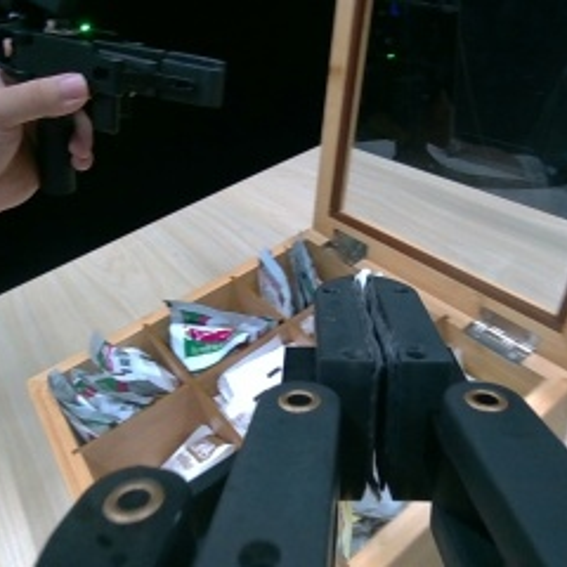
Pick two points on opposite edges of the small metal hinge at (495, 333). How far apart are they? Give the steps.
Actual size ≈ 3.5 cm
Edge pixels: (472, 322), (529, 351)
Apparent size = √((529 − 472)² + (351 − 322)²) = 64 px
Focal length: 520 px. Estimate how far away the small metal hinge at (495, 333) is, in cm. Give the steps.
Distance from the camera = focal length × actual size / apparent size = 520 × 3.5 / 64 = 28.4 cm
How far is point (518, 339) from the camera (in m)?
0.285
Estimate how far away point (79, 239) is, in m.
1.012
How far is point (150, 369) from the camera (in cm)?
31.8
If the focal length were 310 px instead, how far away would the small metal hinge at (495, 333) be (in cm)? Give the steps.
Distance from the camera = focal length × actual size / apparent size = 310 × 3.5 / 64 = 17.0 cm
